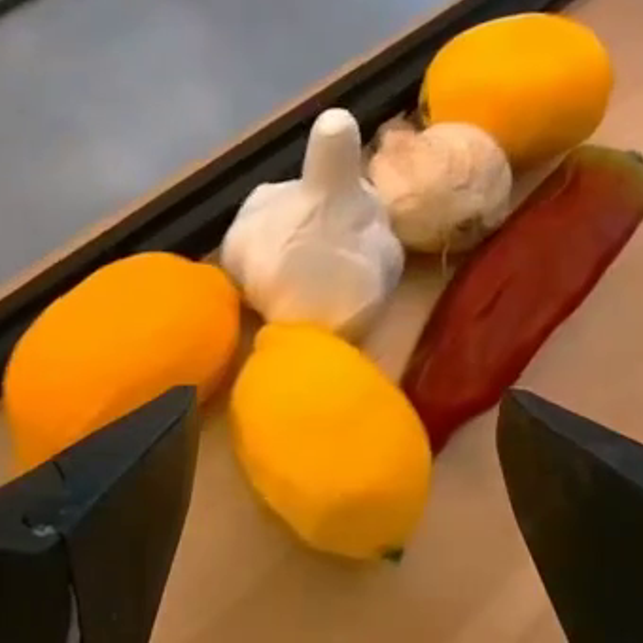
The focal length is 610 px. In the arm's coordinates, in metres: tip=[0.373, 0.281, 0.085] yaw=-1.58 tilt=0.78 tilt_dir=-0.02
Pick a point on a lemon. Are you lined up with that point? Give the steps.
Lemon: at (328, 441)
Going straight down, the gripper lands at: (318, 464)
Offset right in the image ≈ 0.003 m
Offset up in the image ≈ 0.006 m
Image right, in the arm's axes = (cos(yaw), sin(yaw)) = (cos(-1.58), sin(-1.58)) = (-0.009, -1.000)
Image up, in the arm's axes = (-sin(yaw), cos(yaw)) = (1.000, -0.009)
Move = offset right · image right + offset up · image up = 0.003 · (-0.009, -1.000) + 0.006 · (1.000, -0.009) = (0.006, -0.003) m
Goal = tip + move = (0.373, 0.281) + (0.006, -0.003) = (0.379, 0.278) m
Length of the move = √(0.006² + (-0.003)²) = 0.007 m
Lined up (within 0.02 m)? 0.007 < 0.02, so yes
